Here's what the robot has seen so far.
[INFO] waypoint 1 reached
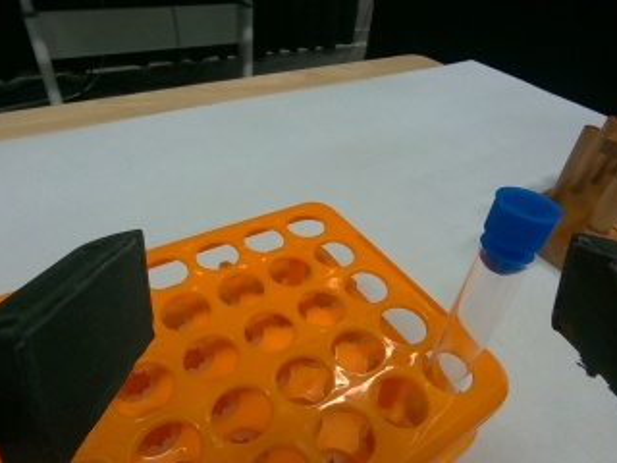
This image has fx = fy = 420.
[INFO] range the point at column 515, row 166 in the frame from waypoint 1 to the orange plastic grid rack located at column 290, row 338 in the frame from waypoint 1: 12 inches.
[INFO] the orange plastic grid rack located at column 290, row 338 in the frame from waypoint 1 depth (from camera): 6 inches.
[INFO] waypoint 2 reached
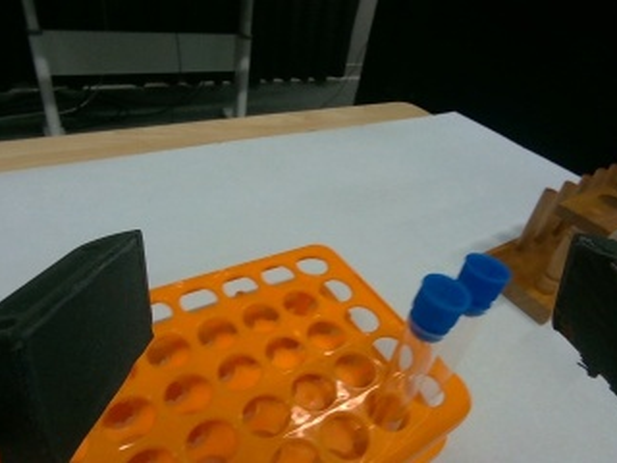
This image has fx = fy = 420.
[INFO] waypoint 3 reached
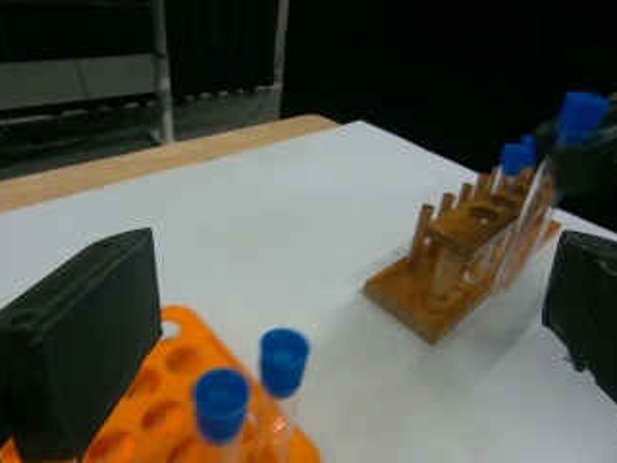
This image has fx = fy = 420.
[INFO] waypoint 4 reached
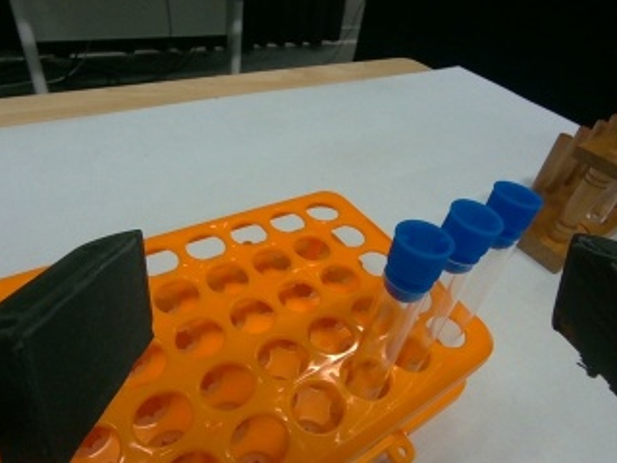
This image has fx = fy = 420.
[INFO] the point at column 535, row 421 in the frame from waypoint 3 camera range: 10 inches.
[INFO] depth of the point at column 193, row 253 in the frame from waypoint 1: 7 inches.
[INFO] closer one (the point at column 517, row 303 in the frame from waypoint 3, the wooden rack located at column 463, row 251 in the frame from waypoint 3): The wooden rack located at column 463, row 251 in the frame from waypoint 3.
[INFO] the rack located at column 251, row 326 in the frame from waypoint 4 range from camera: 7 inches.
